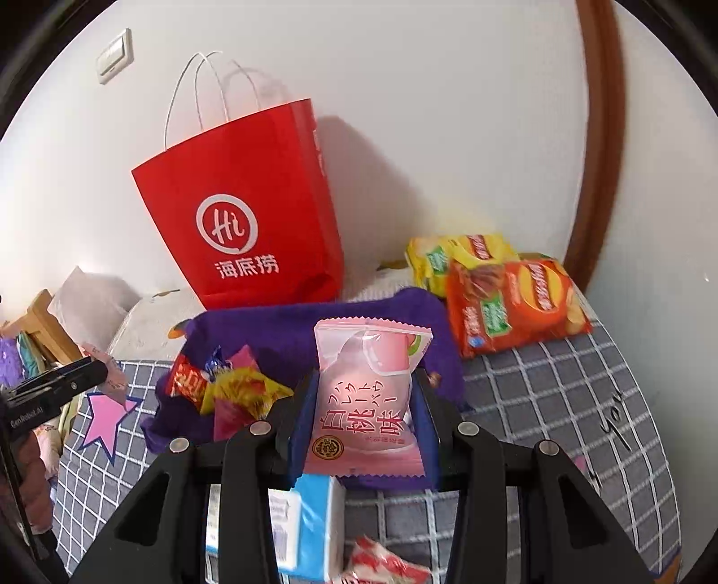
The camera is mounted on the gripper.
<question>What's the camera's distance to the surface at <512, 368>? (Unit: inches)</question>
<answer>10.8in</answer>
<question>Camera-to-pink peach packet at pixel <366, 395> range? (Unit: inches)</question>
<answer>3.9in</answer>
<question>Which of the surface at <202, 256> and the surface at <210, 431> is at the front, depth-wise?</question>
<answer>The surface at <210, 431></answer>
